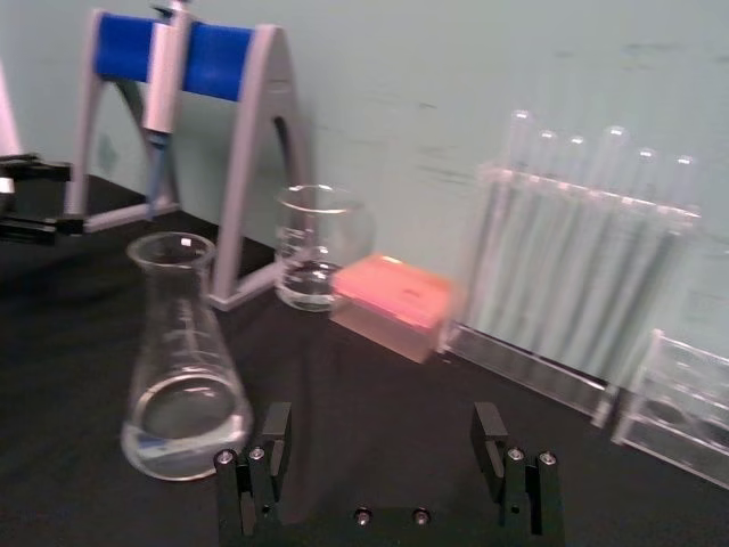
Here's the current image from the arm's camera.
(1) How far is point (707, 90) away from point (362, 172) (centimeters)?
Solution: Somewhere around 31 centimeters.
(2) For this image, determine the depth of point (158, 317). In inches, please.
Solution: 10 inches.
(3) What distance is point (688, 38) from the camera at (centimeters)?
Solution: Its depth is about 32 centimeters.
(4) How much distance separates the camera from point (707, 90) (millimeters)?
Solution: The depth is 322 millimeters.
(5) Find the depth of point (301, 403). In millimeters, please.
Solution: 364 millimeters, roughly.
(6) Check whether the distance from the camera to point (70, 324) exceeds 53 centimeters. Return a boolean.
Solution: False
